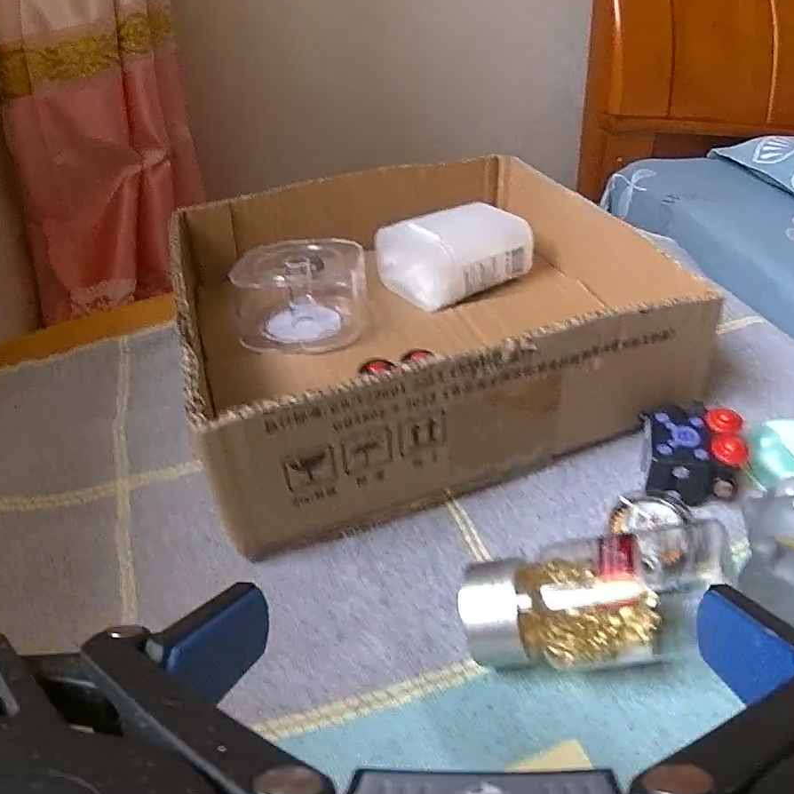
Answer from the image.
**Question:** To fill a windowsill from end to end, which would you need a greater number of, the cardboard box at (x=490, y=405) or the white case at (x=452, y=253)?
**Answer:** the white case

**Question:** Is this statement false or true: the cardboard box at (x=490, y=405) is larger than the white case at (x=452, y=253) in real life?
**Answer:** true

